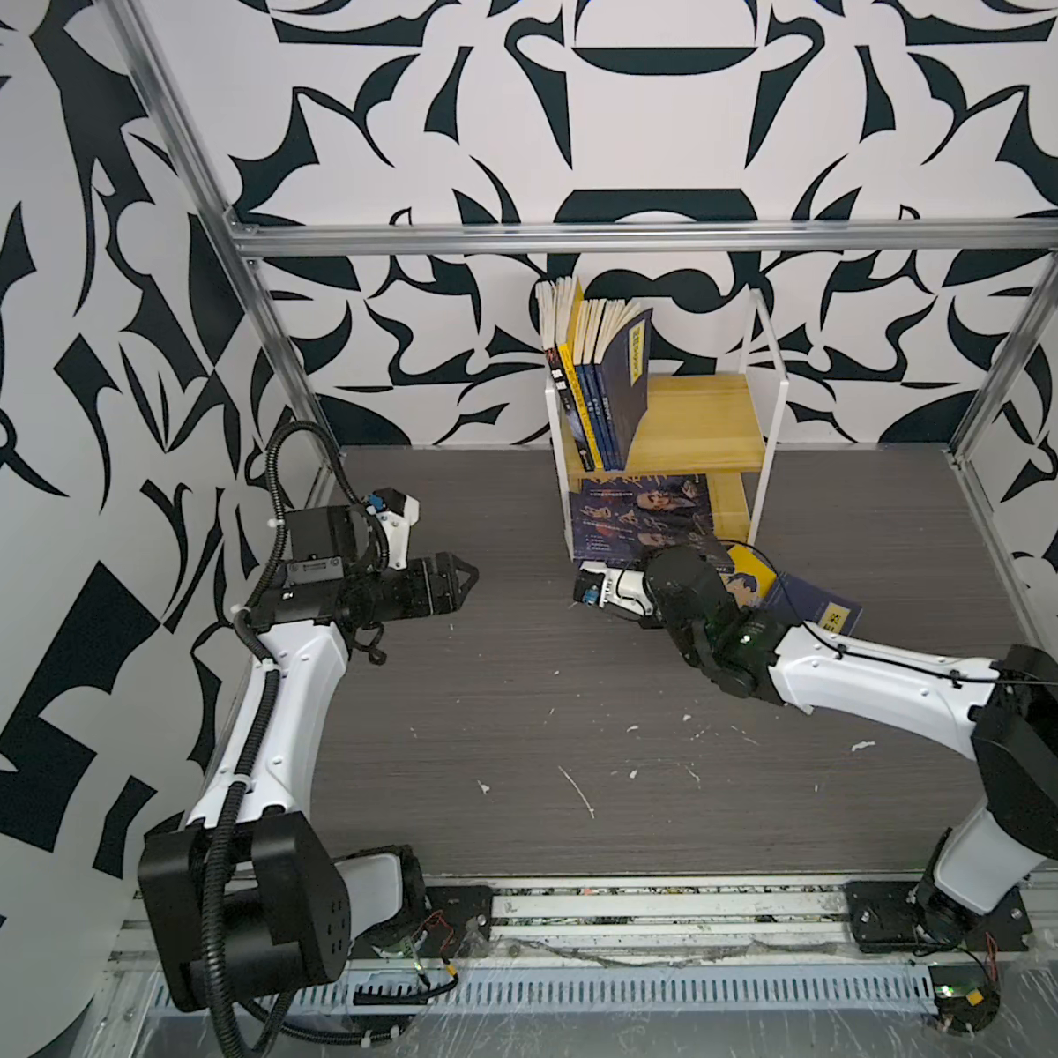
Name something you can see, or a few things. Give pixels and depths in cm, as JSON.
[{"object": "large yellow book", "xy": [568, 349], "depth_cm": 78.5}, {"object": "blue book", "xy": [599, 337], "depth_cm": 82.0}, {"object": "black standing book on shelf", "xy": [551, 325], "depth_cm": 79.2}]
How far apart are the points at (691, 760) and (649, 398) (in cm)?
50.9
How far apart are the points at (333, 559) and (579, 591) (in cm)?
25.5
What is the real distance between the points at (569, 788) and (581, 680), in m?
0.148
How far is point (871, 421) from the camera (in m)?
1.256
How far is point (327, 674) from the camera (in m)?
0.544
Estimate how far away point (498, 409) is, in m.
1.229
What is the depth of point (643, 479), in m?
1.107
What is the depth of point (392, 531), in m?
0.757
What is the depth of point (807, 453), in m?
1.275
